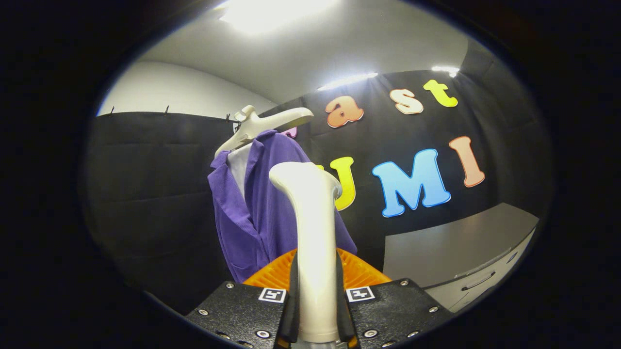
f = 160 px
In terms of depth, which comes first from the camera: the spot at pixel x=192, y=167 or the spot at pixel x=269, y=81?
The spot at pixel x=192, y=167.
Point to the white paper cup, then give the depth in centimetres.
Can't see any white paper cup.
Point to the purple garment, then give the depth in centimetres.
x=262, y=213, 33.9 centimetres
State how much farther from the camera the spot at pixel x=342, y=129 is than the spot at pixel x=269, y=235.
About 56.3 centimetres.
